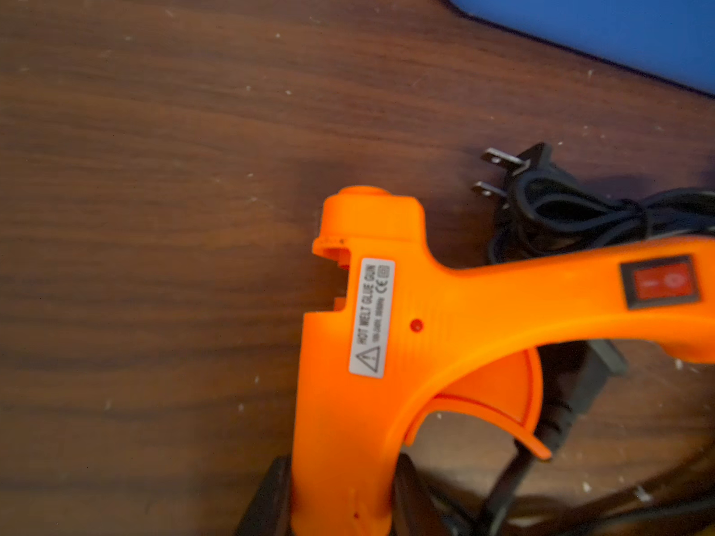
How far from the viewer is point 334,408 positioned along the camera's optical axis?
73 mm

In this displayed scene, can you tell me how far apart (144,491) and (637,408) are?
189 millimetres

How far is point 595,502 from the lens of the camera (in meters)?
0.121

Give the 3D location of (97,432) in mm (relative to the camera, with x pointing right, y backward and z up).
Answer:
(-84, -87, -50)

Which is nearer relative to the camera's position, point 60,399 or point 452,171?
point 60,399

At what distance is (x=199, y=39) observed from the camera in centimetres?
11.6

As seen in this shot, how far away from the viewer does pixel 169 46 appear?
11.3 cm

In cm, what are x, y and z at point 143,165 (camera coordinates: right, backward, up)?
(-7.7, -10.4, 3.4)

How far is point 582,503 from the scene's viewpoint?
120 millimetres

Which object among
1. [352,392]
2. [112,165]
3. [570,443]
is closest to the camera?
[352,392]

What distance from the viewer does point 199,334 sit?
0.323 feet

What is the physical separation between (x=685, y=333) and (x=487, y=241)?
63mm

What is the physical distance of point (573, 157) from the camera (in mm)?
144

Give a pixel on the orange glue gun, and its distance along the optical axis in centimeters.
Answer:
(458, 315), 7.5 centimeters

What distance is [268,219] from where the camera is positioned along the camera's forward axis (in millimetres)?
111

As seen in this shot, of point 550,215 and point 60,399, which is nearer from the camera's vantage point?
point 60,399

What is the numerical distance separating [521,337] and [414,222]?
0.119ft

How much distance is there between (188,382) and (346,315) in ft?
0.207
